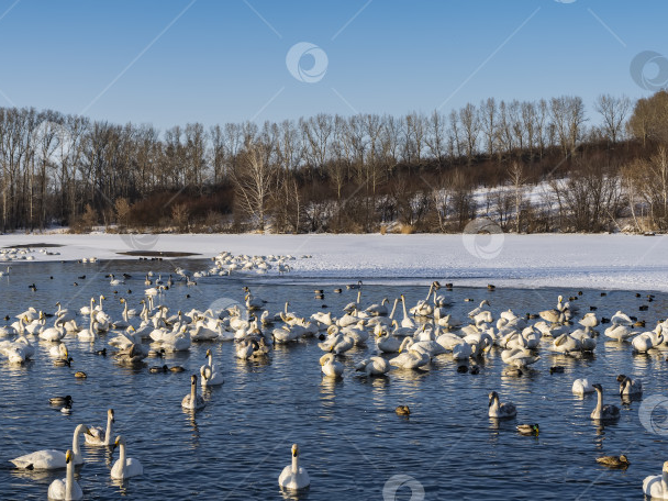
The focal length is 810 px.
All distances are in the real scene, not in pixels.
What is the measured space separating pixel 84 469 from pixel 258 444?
2513 millimetres

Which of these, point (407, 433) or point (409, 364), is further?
point (409, 364)

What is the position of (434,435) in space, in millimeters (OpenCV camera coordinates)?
(1503, 2777, 12295)

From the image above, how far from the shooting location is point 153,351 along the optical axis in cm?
1885

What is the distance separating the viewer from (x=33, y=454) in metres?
10.7

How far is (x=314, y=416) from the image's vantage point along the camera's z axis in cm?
1334

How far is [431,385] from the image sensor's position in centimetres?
1562

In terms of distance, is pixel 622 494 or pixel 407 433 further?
pixel 407 433

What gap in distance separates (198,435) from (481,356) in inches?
326

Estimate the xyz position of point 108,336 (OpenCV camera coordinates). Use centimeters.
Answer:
(-601, 230, 2136)

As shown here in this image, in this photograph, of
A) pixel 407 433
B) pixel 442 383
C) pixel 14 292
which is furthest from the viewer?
pixel 14 292

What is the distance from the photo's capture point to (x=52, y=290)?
33.4 m

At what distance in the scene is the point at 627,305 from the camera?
27185mm

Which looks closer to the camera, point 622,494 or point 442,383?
point 622,494

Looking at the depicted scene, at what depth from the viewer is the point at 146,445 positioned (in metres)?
11.7

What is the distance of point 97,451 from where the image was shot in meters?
11.5

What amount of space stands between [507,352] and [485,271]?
2210 cm

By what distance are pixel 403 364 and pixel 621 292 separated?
55.4 ft

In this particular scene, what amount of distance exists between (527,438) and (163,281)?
27.1 m

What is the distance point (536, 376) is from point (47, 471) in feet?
32.2

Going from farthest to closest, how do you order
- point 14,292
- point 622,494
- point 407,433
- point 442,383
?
point 14,292 > point 442,383 > point 407,433 > point 622,494

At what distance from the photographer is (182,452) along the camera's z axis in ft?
37.6

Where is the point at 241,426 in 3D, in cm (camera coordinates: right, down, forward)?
(-146, 277, 1272)
